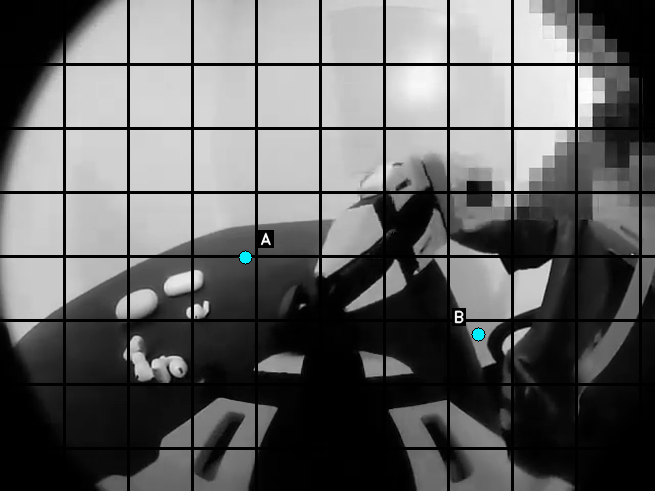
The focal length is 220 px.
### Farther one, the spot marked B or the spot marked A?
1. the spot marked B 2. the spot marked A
1. the spot marked B

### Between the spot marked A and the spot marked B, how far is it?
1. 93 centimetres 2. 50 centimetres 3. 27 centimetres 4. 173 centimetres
1. 93 centimetres

